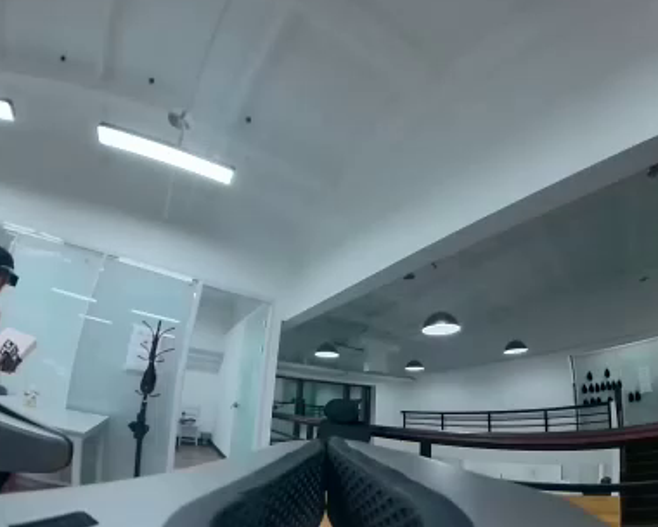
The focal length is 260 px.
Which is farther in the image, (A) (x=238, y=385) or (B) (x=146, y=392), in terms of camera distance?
(A) (x=238, y=385)

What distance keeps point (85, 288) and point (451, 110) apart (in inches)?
169.12

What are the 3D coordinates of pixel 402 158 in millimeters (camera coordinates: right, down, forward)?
(745, -1089, 2642)

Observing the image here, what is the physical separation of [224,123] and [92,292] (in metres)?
2.543

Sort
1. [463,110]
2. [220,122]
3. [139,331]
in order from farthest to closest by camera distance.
[220,122], [139,331], [463,110]

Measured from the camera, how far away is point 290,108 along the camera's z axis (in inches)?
112.96

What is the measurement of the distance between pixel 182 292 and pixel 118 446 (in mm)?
1978

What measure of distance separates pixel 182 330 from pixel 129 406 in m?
1.091

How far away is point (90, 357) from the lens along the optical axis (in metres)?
2.191

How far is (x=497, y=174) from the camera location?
161.4 cm

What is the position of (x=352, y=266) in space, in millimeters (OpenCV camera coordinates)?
(240, 23, 2709)

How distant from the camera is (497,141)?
1702 mm

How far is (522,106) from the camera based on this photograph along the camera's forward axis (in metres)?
1.595

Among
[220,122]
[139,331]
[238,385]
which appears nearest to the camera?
[139,331]

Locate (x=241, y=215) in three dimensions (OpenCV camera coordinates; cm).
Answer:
(-135.1, -76.4, 403.4)

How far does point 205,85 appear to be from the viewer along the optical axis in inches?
103.43

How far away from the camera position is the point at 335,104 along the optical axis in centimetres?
280.7

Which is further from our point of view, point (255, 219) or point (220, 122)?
point (255, 219)

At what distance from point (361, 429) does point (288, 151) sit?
3.199m

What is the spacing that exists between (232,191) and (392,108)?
98.21 inches

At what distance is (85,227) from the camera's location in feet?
8.913

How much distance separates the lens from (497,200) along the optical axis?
1.550m

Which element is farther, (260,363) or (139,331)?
(260,363)
